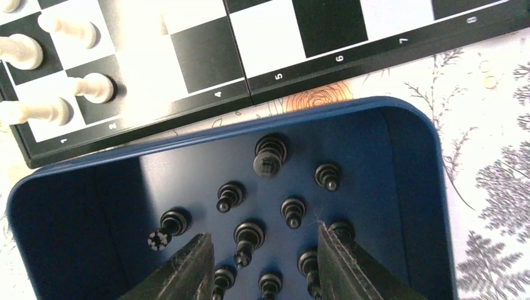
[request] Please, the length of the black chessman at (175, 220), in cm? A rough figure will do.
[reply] 3 cm
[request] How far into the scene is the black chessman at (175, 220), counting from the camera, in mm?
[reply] 164 mm
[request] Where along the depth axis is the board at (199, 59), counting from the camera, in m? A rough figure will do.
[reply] 0.14 m
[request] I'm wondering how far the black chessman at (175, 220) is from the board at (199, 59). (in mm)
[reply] 96 mm
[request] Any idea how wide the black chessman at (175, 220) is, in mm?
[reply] 13 mm
